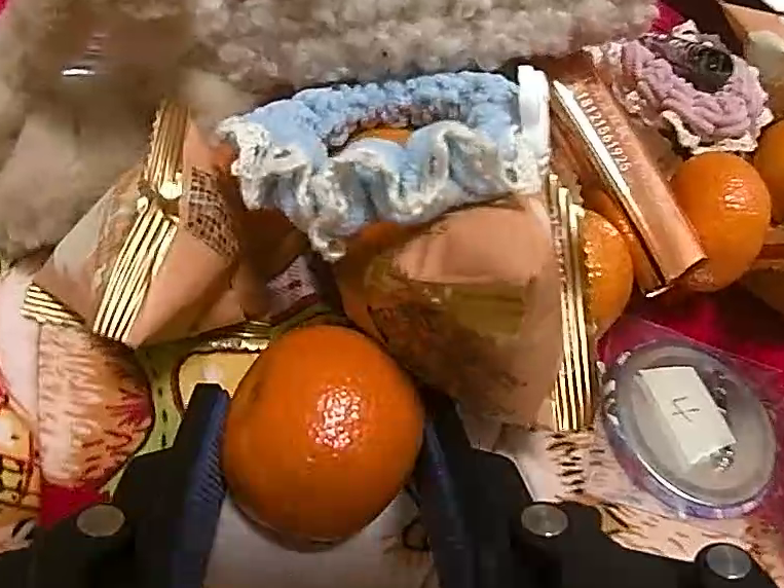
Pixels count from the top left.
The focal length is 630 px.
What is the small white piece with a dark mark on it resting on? It is resting on a round, clear-looking item at the right side of the photo.
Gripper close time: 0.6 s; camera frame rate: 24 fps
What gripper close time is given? The gripper close time given is 0.6 s.
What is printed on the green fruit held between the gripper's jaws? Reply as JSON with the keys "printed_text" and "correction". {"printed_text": null, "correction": "The fruit between the jaws is orange, not green, and no print is visible on it."}
How wide is the mandarin seen at (322,429), for grasping purposes? 1.3 inches
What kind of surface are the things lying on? A colourful patterned cloth
